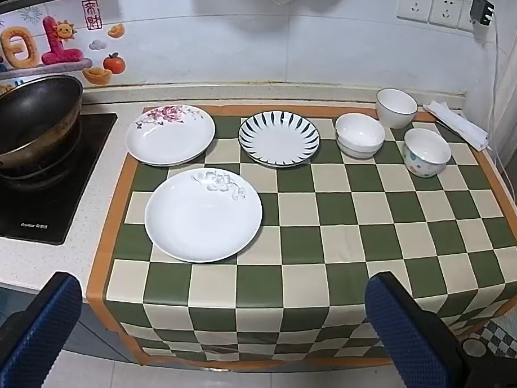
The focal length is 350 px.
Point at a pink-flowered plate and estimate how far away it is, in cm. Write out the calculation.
Pixel: (170, 134)
Edges: (126, 135), (214, 135)
Span in the image = 214 - 126 = 88 px
Actual span ≈ 20.7 cm
Depth = focal length · actual span / span in the image = 350 · 20.7 / 88 = 82.3 cm
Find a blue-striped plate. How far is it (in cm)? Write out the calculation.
Pixel: (279, 138)
Edges: (238, 139), (320, 139)
Span in the image = 320 - 238 = 82 px
Actual span ≈ 18.3 cm
Depth = focal length · actual span / span in the image = 350 · 18.3 / 82 = 78.1 cm
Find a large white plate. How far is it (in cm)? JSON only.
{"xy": [203, 214], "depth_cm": 64.8}
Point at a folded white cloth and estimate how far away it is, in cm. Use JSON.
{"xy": [459, 124], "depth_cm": 76.4}
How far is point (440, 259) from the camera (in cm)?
53.7
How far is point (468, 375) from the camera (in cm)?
5.6
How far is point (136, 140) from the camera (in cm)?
78.9
